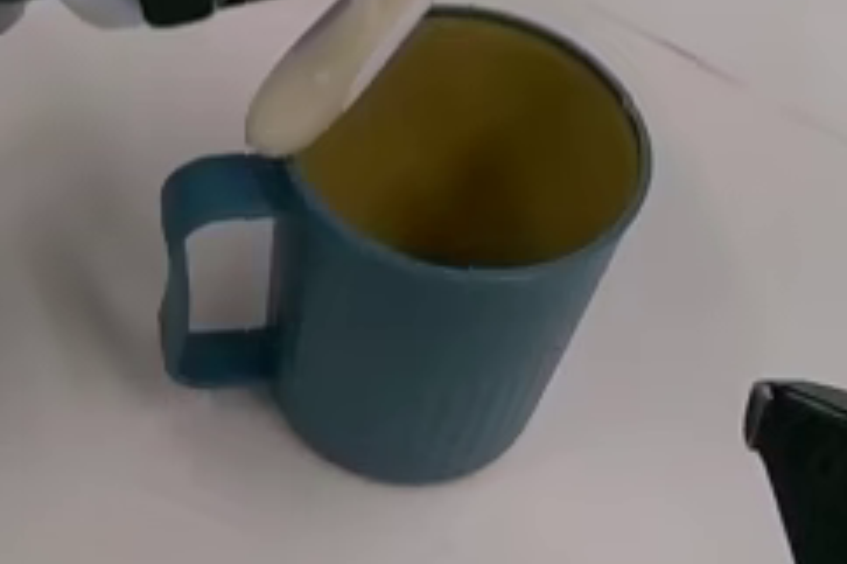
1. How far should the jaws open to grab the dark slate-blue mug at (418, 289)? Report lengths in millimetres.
I'd put it at 74 millimetres.
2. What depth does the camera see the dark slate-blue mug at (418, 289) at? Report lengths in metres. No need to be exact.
The camera is 0.28 metres from the dark slate-blue mug at (418, 289).
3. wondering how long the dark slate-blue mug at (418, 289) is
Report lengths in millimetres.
I'd say 110 millimetres.
